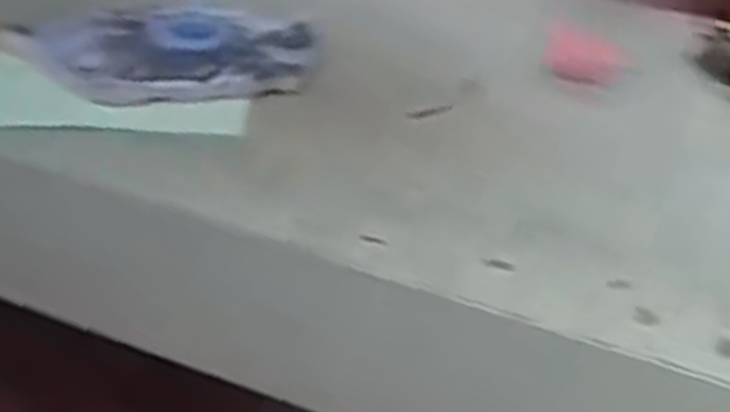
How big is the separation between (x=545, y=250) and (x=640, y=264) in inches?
1.15

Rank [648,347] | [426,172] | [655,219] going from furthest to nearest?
[426,172], [655,219], [648,347]

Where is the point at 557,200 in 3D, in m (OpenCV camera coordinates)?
(0.063, -0.002, 0.352)

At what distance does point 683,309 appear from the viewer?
0.994 feet

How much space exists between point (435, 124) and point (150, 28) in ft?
0.402

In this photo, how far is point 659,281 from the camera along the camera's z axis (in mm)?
314

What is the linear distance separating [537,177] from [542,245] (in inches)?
1.86

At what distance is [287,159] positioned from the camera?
1.206ft

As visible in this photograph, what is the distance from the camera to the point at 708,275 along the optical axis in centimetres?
31.8

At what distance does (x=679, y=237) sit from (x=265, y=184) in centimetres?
13.4

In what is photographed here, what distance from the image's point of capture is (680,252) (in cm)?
32.8

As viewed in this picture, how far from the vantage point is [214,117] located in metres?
0.390

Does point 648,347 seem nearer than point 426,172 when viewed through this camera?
Yes

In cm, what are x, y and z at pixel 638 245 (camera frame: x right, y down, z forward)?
(8.5, 1.2, 33.0)

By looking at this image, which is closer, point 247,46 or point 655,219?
point 655,219

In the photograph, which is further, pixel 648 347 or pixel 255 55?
pixel 255 55

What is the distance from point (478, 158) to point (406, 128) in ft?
0.093

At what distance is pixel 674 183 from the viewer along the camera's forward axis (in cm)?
36.3

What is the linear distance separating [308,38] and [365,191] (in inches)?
4.48

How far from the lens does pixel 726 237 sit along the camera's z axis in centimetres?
33.5

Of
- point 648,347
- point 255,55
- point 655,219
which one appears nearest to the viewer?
point 648,347

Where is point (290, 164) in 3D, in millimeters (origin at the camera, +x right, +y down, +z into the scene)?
(-24, -14, 366)

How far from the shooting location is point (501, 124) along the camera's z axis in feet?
1.341
